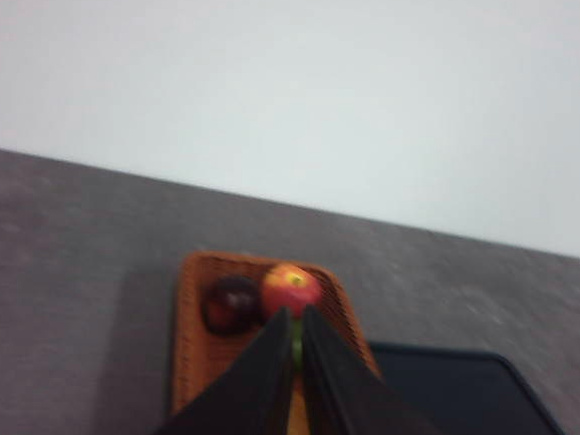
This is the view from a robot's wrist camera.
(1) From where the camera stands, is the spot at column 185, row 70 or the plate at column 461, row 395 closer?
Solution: The plate at column 461, row 395.
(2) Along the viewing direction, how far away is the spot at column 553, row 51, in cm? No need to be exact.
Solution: 79 cm.
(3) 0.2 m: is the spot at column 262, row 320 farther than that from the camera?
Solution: Yes.
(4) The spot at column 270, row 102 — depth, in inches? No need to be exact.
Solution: 30 in.
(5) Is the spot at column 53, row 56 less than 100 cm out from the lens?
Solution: Yes.
